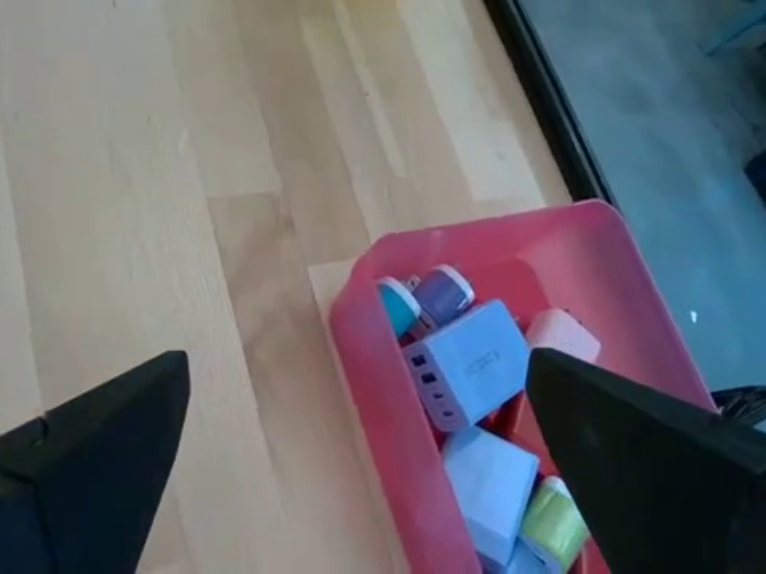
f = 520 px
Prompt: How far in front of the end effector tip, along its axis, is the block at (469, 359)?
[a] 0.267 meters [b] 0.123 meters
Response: b

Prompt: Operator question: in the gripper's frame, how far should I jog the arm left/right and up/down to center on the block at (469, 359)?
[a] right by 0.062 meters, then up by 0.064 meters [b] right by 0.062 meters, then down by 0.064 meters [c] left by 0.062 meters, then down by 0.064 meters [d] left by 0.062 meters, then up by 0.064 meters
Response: b

